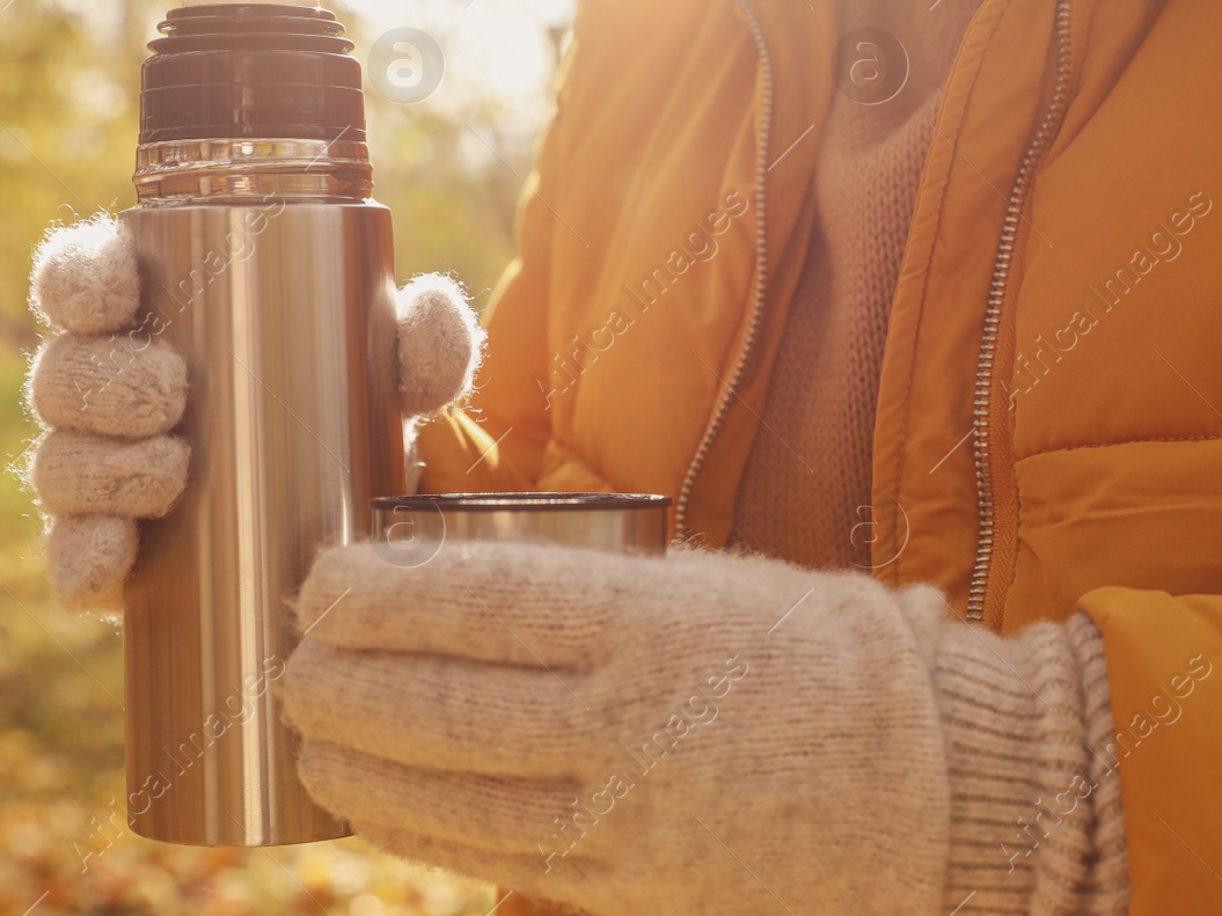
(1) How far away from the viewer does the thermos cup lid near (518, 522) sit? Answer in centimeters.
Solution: 49.8
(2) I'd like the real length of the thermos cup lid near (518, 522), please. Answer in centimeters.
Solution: 7.2
